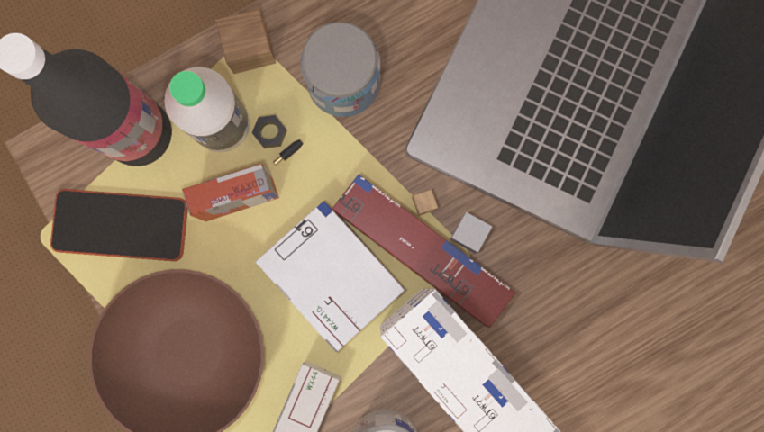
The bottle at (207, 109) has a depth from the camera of 29.8 in.
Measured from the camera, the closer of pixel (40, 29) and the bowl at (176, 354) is the bowl at (176, 354).
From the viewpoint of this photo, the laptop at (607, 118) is 34.7 in away.
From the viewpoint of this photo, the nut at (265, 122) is 34.6 in away.
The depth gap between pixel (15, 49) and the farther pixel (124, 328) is 10.2 in.
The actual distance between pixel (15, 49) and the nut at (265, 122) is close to 12.6 in.
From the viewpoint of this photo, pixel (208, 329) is 34.1 in away.
